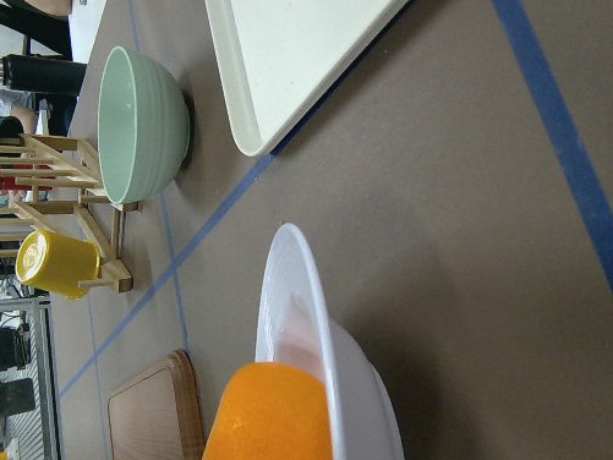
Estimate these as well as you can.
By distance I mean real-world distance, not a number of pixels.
The estimated distance from point (362, 184) to point (36, 169) is fifty-four centimetres.
In camera coordinates, point (562, 297) has a depth of twenty-one centimetres.
distance from point (439, 371) to point (606, 289) is roughly nine centimetres
Measured from the camera, point (606, 289) is nineteen centimetres away.
